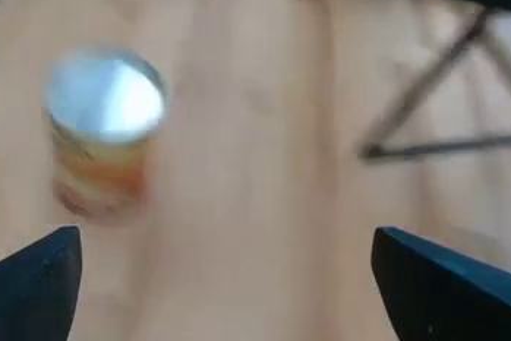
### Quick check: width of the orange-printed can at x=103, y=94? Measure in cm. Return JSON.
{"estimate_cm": 5.3}

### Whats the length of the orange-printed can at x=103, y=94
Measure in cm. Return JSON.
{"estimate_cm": 10.8}

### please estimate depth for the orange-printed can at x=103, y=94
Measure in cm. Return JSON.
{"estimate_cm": 25.9}

